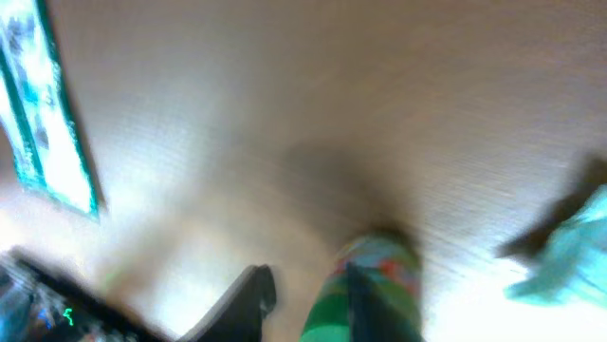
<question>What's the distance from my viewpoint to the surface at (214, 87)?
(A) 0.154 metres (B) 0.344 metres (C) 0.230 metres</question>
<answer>(C)</answer>
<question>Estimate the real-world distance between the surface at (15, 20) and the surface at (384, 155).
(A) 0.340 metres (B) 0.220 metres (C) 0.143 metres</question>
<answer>(A)</answer>
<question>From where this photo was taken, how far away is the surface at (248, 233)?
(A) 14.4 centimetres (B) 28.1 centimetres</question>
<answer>(B)</answer>
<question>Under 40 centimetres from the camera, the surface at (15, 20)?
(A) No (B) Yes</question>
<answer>(B)</answer>
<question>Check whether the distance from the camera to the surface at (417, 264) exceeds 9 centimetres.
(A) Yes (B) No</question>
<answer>(A)</answer>
